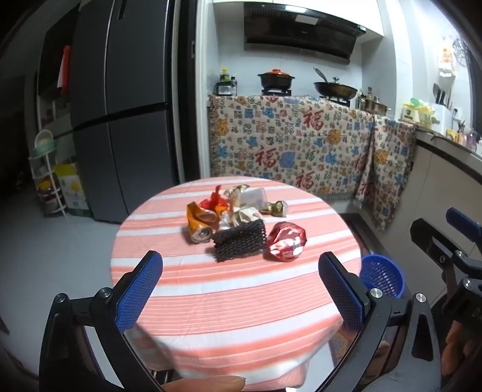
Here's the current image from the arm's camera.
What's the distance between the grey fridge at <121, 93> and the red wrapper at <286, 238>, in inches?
40.1 inches
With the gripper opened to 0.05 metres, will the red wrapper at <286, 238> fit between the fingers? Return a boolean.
false
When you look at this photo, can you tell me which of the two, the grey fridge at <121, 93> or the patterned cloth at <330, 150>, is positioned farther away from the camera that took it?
the patterned cloth
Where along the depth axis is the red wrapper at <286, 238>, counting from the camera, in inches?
15.4 inches
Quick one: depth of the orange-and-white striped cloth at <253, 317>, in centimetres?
26.8 centimetres
